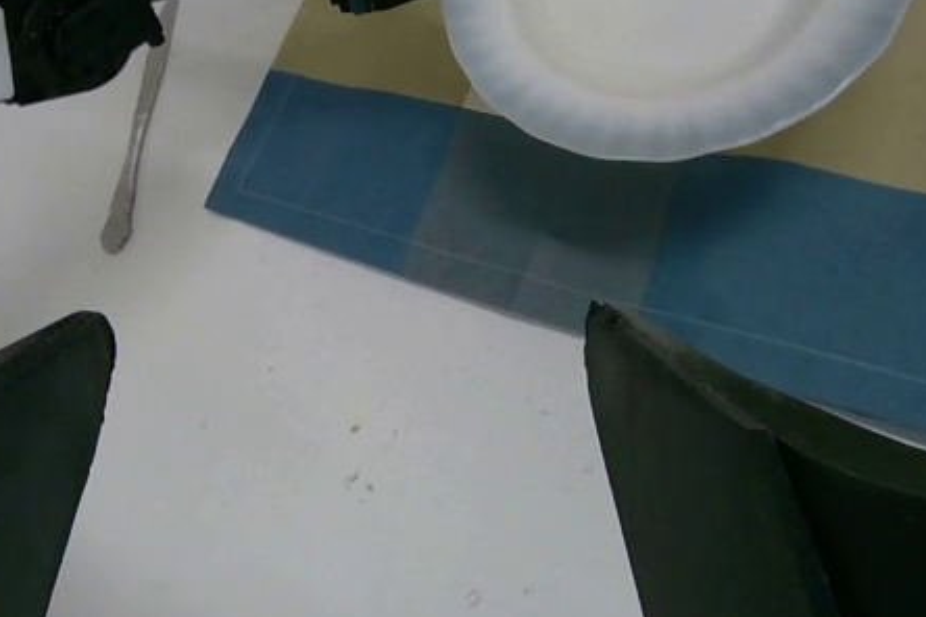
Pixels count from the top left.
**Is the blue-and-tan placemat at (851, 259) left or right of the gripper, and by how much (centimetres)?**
22.4 centimetres to the right

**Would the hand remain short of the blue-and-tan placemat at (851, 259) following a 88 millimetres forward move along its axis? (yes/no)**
yes

